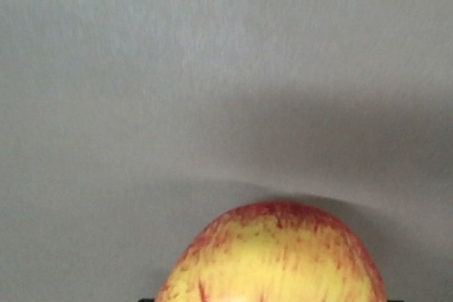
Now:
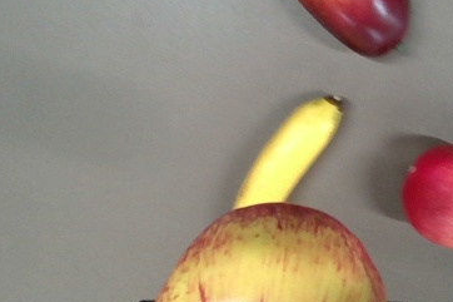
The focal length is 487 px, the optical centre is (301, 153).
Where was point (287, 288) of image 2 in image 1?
moved
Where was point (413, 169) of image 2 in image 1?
out of view
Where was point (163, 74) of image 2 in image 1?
hidden
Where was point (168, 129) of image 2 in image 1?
out of view
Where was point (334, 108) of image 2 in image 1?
out of view
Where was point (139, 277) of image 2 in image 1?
out of view
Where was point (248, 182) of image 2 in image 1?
out of view
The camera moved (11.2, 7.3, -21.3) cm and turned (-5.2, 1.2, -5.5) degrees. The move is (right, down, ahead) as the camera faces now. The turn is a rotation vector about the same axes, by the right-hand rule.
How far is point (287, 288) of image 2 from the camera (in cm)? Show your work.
Same point in image 1: it moved, so can't triangulate
Depth ≈ 11.8 cm
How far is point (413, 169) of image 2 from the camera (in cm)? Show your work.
Same point in image 1: out of view, so can't triangulate
Depth ≈ 36.8 cm
